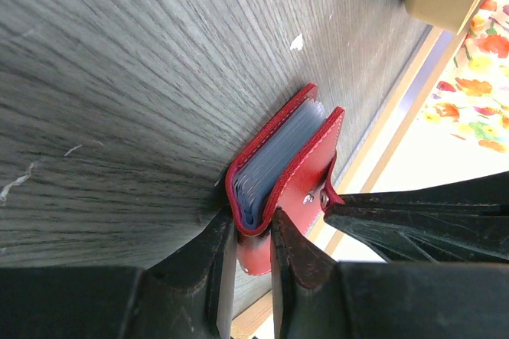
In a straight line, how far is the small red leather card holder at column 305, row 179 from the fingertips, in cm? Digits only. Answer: 2.9
